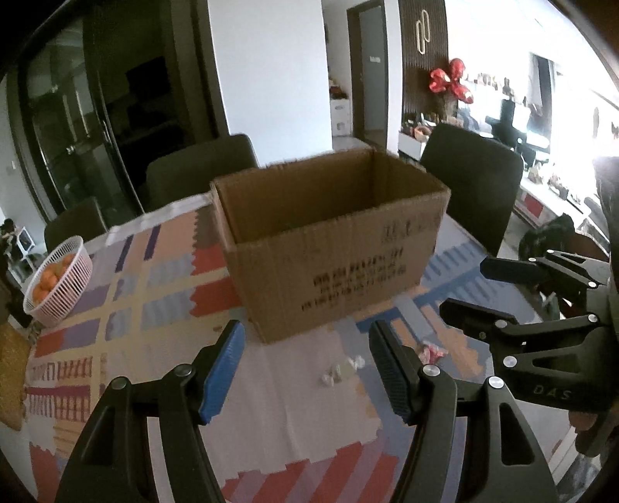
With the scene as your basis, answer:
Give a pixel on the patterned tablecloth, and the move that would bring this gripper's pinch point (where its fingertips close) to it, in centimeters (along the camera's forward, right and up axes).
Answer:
(155,294), offset (21.3, -25.7, -1.9)

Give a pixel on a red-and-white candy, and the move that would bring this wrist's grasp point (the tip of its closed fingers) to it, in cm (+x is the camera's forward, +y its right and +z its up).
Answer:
(430, 352), offset (9.4, 13.7, -6.5)

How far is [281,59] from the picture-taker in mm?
916

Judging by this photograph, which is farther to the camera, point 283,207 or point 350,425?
point 283,207

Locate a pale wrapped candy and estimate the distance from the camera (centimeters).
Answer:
(341, 372), 23.9 centimeters

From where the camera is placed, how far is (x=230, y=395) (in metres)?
0.228

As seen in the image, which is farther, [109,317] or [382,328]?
[109,317]

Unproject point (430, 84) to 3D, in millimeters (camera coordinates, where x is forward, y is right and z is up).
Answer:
(1714, 1304, 1869)

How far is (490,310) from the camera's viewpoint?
0.104 m

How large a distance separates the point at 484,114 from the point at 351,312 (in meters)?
3.827

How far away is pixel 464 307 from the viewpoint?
0.117 metres

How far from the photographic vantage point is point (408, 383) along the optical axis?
0.068m

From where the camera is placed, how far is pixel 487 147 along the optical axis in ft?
1.708

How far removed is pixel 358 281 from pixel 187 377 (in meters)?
0.203

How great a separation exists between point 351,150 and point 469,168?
0.563 meters

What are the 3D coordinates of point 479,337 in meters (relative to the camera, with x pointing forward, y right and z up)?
(0.104, 0.099, -0.042)

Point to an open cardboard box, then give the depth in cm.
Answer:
(333,248), 19.8 cm

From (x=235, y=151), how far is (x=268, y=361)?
2.095 ft

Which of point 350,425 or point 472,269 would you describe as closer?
point 350,425

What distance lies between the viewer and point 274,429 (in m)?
0.200

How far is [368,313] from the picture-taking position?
29.3cm
